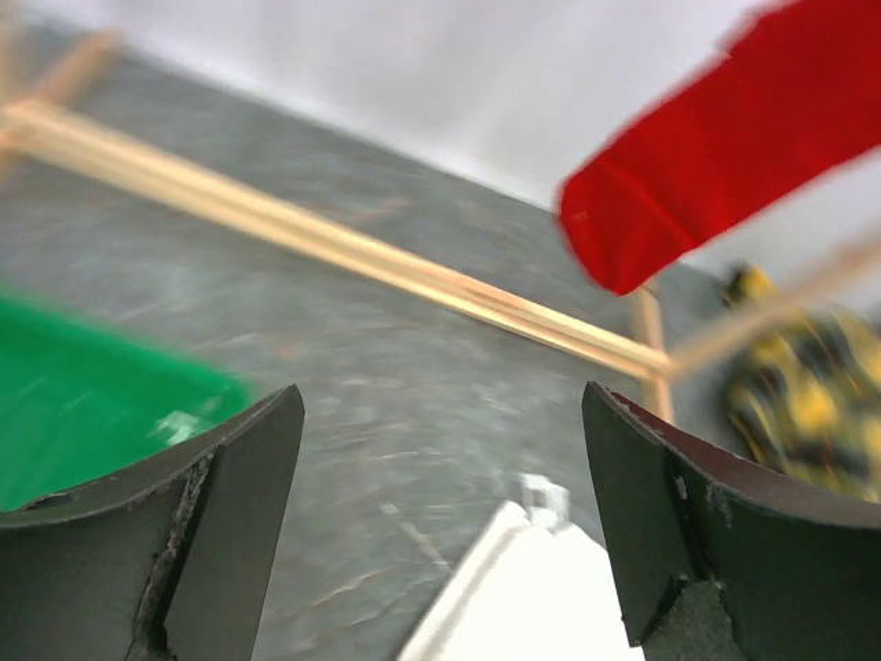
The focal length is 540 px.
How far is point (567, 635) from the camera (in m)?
0.355
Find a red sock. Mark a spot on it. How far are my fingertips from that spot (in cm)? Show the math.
Where the fingertips would meet: at (442, 400), depth ~ 14.9 cm
Red sock: at (788, 109), depth ~ 24.7 cm
Forward = object depth - fingertip depth = 24.7 - 14.9 = 9.8 cm
Right of the fingertips ~ 15.9 cm
Down from the fingertips ~ -12.2 cm
Distance = sqrt(forward**2 + right**2 + down**2) = sqrt(9.8**2 + 15.9**2 + (-12.2)**2) = 22.3 cm
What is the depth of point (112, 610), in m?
0.066
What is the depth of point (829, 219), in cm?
70.1
